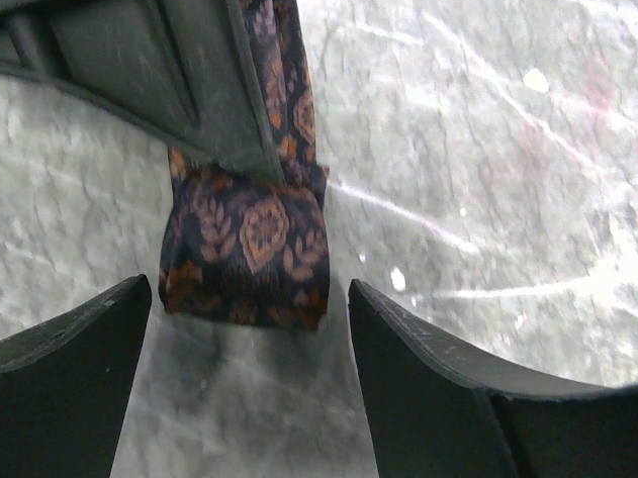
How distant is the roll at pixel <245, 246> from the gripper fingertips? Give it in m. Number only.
0.019
